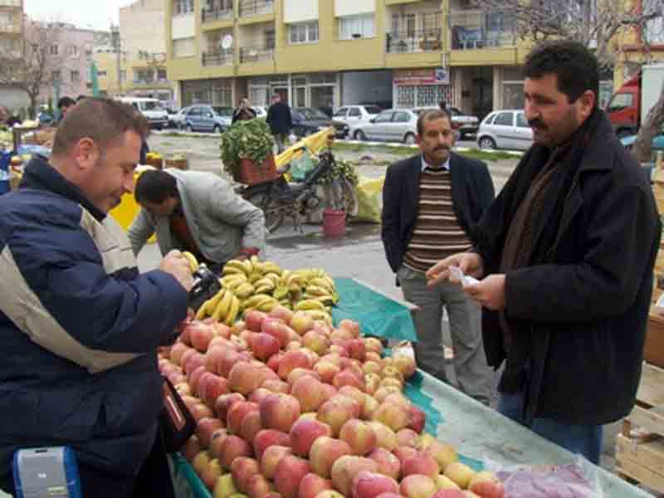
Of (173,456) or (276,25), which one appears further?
(276,25)

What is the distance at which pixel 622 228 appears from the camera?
2.34 m

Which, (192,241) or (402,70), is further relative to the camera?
(402,70)

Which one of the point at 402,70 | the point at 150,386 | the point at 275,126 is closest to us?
the point at 150,386

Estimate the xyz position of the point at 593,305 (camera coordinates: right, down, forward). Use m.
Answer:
(0.84, 0.18, 2.40)

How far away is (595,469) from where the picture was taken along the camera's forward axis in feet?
7.97

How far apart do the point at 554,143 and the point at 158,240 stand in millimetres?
3271

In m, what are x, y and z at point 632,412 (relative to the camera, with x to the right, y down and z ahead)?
(1.43, 0.78, 3.55)

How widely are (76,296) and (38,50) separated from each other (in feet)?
168

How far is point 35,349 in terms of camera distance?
2133mm

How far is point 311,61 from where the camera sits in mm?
44500

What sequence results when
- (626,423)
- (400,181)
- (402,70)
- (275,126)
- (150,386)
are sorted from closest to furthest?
(150,386), (626,423), (400,181), (275,126), (402,70)

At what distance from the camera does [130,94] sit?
74.9 meters

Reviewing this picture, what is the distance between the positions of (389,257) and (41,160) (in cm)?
308

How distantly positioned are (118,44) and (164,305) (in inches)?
2775

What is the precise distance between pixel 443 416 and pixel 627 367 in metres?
0.82

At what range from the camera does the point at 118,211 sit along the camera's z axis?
1073cm

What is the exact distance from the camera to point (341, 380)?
9.40ft

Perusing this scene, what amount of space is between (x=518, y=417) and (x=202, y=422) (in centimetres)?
125

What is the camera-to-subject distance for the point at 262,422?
2621mm

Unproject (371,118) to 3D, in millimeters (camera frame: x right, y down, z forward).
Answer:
(1658, -5498, 31375)

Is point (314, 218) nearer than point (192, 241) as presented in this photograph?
No

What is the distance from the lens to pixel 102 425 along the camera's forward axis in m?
2.19
